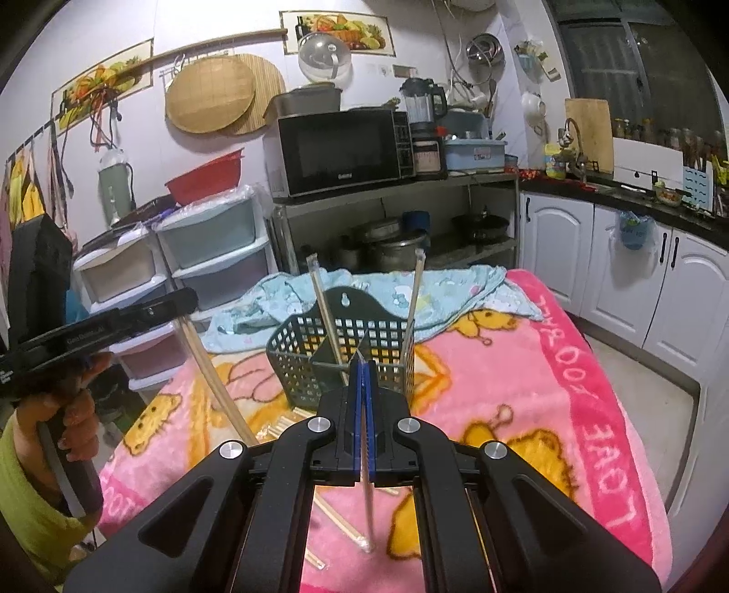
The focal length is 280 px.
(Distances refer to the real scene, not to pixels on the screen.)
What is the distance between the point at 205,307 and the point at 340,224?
0.705 metres

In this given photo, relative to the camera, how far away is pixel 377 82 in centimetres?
107.5

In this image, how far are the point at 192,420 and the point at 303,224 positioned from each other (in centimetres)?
97.9

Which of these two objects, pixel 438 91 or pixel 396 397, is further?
pixel 438 91

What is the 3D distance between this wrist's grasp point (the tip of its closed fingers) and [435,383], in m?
0.293

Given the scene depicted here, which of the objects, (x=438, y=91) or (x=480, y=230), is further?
(x=480, y=230)

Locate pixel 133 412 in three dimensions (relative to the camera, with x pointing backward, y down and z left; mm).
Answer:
(-796, 462, 942)

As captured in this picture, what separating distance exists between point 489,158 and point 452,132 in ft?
0.724

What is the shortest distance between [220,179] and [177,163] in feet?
1.251

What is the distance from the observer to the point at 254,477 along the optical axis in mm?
65

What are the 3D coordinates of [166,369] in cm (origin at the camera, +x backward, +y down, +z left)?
(-82.3, 25.6, 72.1)

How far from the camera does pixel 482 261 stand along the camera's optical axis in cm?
142.4

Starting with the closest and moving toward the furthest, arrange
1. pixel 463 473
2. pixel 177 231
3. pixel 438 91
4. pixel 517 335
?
pixel 463 473, pixel 517 335, pixel 177 231, pixel 438 91

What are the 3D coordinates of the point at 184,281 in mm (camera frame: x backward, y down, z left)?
(-775, -59, 576)

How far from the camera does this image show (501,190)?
4.273ft

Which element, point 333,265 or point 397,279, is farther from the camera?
point 333,265

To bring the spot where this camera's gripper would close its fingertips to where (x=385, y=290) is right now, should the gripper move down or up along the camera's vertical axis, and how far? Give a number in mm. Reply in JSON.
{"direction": "up", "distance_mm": 57}

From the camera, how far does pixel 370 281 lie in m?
0.641

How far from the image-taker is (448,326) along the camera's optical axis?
50.6 centimetres

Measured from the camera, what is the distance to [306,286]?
66.5cm

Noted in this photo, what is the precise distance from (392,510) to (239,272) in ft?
2.638

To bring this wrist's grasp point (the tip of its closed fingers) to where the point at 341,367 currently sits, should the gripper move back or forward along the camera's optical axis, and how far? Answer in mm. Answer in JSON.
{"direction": "forward", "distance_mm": 181}

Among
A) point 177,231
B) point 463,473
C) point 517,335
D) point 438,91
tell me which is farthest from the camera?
point 438,91

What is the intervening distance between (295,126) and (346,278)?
504mm

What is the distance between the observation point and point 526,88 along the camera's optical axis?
1.125 meters

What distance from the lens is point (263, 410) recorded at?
1.263 ft

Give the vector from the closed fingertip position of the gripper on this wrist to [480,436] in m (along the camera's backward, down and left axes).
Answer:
(-0.161, 0.129, -0.143)
